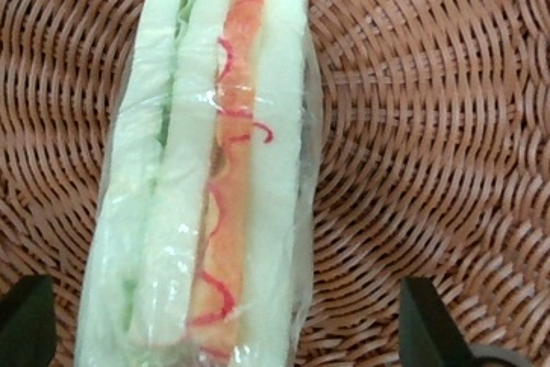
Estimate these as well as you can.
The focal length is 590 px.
how far to the basket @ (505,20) from gripper tips in each direction Answer: The basket is 9.8 cm to the right, 7.1 cm up and 6.7 cm forward.
